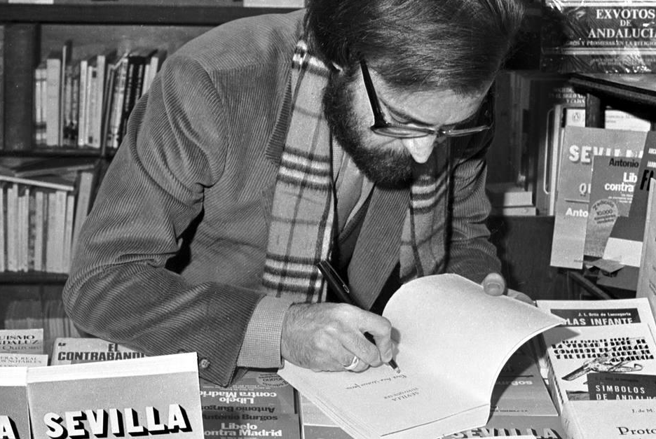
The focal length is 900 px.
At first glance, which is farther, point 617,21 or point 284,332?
point 617,21

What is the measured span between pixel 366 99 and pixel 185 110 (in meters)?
0.27

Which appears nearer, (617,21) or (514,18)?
(514,18)

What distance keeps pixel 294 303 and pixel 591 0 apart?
3.65 feet

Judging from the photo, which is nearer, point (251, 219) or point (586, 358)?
point (586, 358)

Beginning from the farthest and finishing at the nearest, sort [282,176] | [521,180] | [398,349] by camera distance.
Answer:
[521,180]
[282,176]
[398,349]

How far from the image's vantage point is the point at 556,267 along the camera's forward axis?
6.99 ft

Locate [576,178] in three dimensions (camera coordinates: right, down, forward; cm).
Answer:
(57, -9, 204)

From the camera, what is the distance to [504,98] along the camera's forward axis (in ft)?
8.75

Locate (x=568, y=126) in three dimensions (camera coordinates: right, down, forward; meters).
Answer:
(0.57, -0.22, 2.10)

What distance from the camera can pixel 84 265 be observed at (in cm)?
131

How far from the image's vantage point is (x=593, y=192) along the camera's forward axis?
6.54ft

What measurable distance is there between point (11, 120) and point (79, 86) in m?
0.24

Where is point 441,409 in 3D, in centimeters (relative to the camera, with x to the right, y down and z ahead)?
(13, 22, 104)

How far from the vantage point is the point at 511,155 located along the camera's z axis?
2.63 metres

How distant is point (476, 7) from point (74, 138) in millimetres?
2010

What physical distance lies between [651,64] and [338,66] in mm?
929

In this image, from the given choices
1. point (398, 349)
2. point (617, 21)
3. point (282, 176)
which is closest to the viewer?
point (398, 349)

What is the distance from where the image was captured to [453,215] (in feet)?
5.47

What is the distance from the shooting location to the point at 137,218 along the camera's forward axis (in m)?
1.31

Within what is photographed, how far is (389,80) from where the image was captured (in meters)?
1.20

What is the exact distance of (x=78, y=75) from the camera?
9.36 feet

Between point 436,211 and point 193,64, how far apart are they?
0.49 metres
